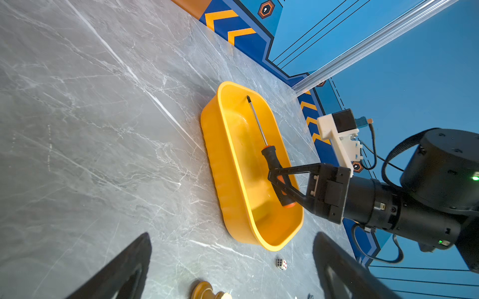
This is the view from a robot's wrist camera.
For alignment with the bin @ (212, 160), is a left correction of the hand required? Yes.
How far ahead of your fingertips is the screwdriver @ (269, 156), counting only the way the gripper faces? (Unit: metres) 0.186 m.
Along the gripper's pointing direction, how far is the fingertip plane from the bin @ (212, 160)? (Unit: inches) 6.3 in.
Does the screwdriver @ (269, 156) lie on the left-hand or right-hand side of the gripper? Right.
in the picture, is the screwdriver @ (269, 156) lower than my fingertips No.
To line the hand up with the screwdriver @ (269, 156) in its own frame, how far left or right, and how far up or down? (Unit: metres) Right 0.063 m, down 0.053 m.
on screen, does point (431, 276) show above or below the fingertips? Below.
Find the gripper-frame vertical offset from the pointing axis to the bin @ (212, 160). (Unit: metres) Down 0.045 m.
